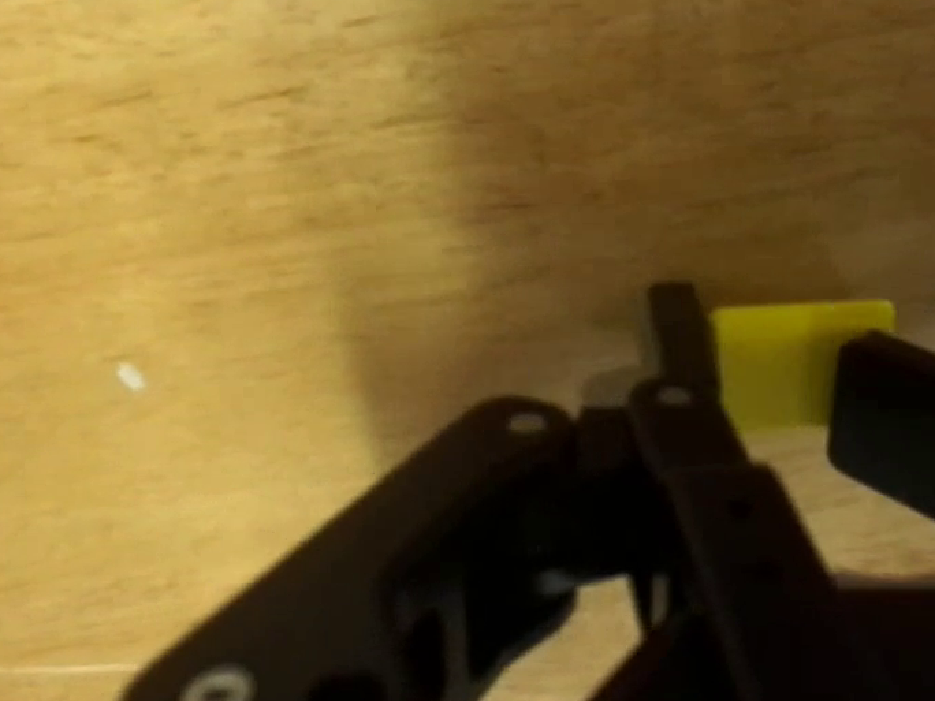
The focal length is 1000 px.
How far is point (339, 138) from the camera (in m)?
0.153
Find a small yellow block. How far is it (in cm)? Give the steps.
Location: (778, 339)
Edge pixels: (802, 305), (810, 423)
Size in pixels = sqrt((810 - 802)**2 + (423 - 305)**2) = 118 px
Actual size ~ 1.9 cm
Distance = focal length * actual size / size in pixels = 1000 * 1.9 / 118 = 16.1 cm
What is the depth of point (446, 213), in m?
0.159
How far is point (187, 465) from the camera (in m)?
0.176
